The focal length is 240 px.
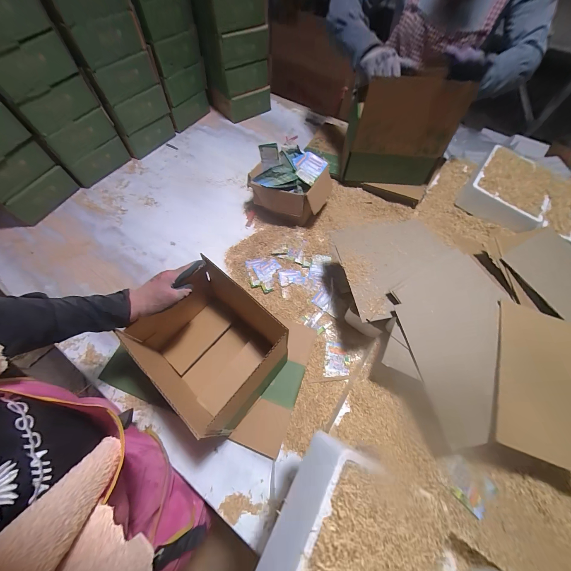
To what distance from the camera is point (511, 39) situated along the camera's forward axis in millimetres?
648

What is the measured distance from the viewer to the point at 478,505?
0.400 m

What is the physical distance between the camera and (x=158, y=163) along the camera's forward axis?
2.978 feet

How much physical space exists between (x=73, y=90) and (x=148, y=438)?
942mm

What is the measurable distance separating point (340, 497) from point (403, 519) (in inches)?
3.31

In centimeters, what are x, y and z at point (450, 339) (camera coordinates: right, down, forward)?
(29.6, 9.6, 43.8)

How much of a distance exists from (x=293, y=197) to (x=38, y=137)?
2.441ft

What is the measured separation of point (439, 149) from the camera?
0.685 m

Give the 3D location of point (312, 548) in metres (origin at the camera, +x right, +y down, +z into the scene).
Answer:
(0.027, 0.270, 0.251)

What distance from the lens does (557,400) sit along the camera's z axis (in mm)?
407

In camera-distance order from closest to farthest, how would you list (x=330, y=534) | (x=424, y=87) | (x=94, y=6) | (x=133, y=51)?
(x=330, y=534)
(x=424, y=87)
(x=94, y=6)
(x=133, y=51)

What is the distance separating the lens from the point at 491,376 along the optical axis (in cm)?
39.6

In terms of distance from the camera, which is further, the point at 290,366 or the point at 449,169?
the point at 449,169

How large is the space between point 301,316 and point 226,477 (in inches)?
14.36

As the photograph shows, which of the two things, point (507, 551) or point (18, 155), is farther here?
point (18, 155)

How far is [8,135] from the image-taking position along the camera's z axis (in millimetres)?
645

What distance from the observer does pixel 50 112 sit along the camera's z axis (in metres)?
0.680

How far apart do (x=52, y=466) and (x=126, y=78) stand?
3.371ft

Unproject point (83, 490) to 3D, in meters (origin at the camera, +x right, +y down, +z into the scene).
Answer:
(-0.141, 0.143, 0.171)

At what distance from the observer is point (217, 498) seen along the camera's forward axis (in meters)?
0.461

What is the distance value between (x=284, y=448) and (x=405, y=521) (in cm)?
26.2

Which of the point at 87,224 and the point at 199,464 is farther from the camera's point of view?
the point at 87,224

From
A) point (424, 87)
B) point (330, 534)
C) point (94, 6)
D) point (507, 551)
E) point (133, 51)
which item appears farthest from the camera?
point (133, 51)
